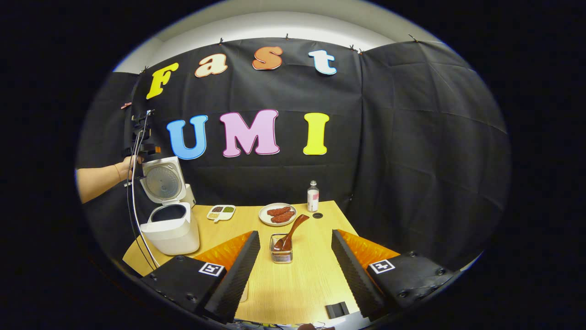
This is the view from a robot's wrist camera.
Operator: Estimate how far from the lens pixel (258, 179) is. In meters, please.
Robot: 0.930 m
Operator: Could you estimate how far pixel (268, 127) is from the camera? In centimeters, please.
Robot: 85.2 cm
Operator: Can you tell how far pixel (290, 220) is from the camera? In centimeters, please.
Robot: 67.7 cm
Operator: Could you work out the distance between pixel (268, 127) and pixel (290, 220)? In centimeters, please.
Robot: 61.1 cm
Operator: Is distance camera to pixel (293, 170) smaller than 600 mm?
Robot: no
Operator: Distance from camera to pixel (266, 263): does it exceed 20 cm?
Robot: yes
